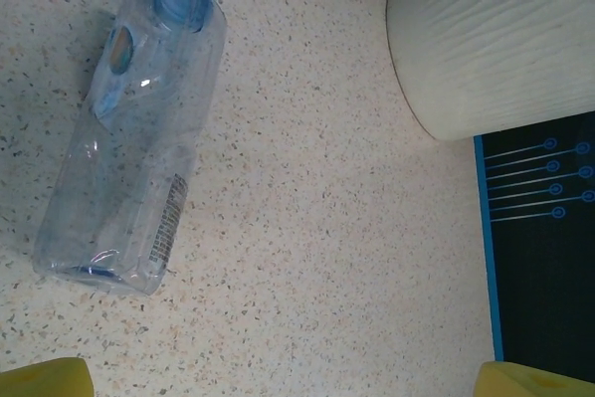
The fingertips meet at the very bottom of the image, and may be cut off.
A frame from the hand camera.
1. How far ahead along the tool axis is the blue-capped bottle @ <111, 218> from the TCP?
~4.6 inches.
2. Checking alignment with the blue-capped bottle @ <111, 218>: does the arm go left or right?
Left.
